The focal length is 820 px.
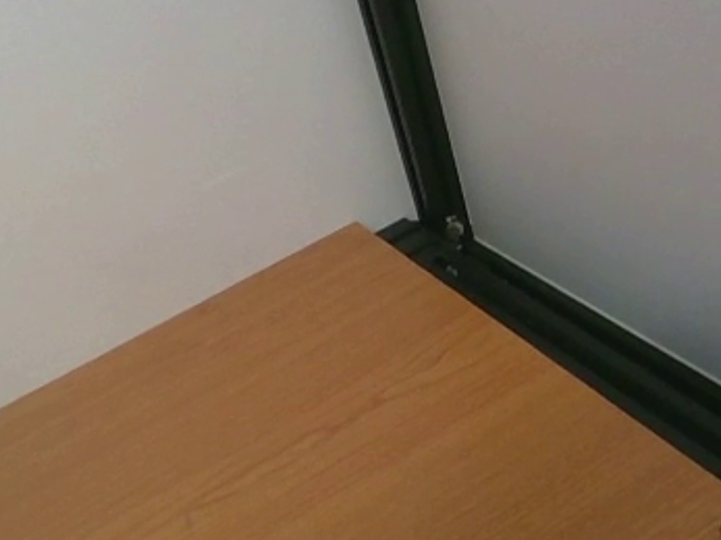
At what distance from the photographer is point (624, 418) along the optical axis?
0.394 meters

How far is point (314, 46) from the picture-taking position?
56.6cm

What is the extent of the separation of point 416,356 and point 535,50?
184 millimetres

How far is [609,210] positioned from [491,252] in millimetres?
151

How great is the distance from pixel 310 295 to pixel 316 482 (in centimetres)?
17.8

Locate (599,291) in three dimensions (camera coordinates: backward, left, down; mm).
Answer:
(-524, -150, 14)

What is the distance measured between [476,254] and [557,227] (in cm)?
9.8

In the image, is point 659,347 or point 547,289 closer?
point 659,347

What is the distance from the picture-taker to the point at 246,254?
0.603 meters

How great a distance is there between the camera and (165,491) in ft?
1.440

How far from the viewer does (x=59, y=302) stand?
549 mm

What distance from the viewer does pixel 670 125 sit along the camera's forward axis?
0.398 metres

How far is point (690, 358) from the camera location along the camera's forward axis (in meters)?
0.466

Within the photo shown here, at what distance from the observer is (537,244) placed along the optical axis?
0.568 m

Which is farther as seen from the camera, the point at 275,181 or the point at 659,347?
the point at 275,181

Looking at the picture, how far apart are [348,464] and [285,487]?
34 mm

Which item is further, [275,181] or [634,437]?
[275,181]

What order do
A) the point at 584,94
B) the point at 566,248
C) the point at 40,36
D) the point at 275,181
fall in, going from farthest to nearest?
the point at 275,181 → the point at 566,248 → the point at 40,36 → the point at 584,94

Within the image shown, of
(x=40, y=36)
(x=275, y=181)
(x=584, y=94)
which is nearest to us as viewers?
(x=584, y=94)

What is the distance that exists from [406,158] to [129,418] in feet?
0.919

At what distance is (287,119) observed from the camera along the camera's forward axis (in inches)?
22.72

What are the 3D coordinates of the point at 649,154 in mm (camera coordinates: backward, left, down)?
(-421, -144, -57)

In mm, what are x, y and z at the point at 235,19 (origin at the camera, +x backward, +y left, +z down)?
(-534, 82, -163)
